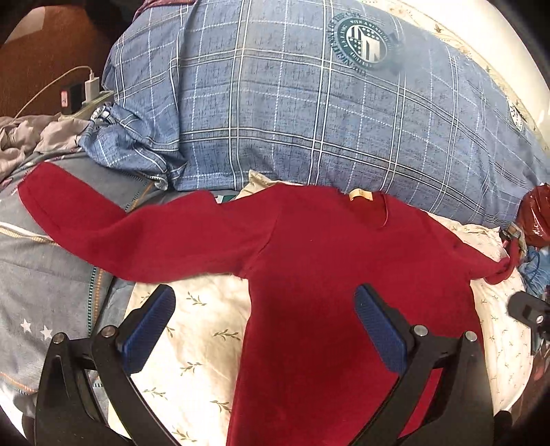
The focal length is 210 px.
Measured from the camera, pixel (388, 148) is 32.8 cm away.
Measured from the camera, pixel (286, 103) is 31.7 cm away.
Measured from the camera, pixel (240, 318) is 20.1 cm away.
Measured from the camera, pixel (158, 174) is 33.4 cm away.
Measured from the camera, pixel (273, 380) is 15.0 cm away.
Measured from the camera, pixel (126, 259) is 21.9 cm away.
